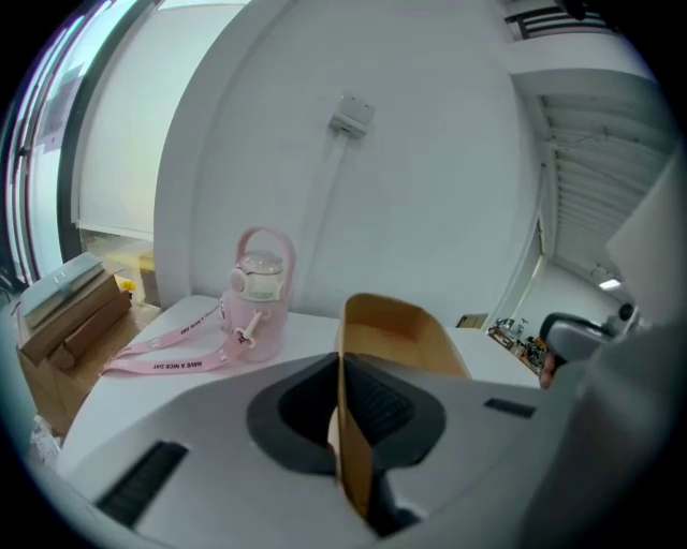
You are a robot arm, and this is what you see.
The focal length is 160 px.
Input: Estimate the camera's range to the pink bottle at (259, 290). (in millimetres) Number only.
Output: 187
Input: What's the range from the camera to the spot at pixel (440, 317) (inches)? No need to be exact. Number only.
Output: 30
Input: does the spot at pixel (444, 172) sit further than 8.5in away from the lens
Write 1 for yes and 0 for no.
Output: 1
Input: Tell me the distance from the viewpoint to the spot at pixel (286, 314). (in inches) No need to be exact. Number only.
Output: 10
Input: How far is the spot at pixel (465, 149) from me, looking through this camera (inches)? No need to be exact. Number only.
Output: 17
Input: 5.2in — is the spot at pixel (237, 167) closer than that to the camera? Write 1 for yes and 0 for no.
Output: 0
